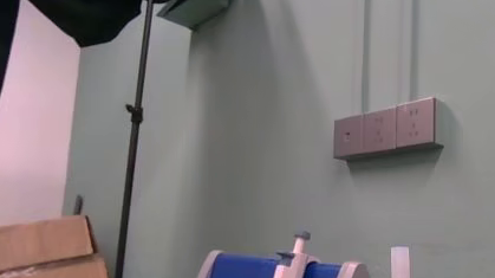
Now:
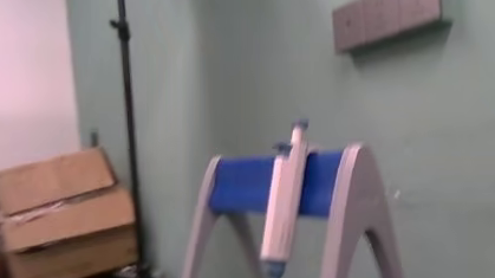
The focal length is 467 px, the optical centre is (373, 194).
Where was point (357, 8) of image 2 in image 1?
[357, 122]
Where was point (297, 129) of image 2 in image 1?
[299, 240]
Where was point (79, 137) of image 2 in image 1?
[63, 203]
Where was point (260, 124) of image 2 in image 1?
[252, 214]
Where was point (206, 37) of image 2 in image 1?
[211, 126]
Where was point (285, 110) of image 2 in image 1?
[278, 208]
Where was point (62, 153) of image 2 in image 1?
[42, 215]
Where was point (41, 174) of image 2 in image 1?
[21, 237]
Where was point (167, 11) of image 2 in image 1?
[177, 97]
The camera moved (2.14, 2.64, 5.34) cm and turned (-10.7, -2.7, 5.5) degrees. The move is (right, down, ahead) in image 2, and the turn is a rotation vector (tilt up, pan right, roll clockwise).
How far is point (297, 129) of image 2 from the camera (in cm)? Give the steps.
In image 1: (299, 240)
Lens distortion: small
Without the rotation = (299, 240) rotated by (10.7, 2.7, -5.5) degrees = (322, 158)
Shift in y = 158 − 129 = 29 px
Pixels from centre = 158 − 194 = -36 px
Depth = (focal length × move down − pixels from centre × move ahead) / shift = (467 × 2.64 − (-36) × 5.34) / 29 = (1232.88 − (-192.24)) / 29 = 1425.12 / 29 = 49.1 cm
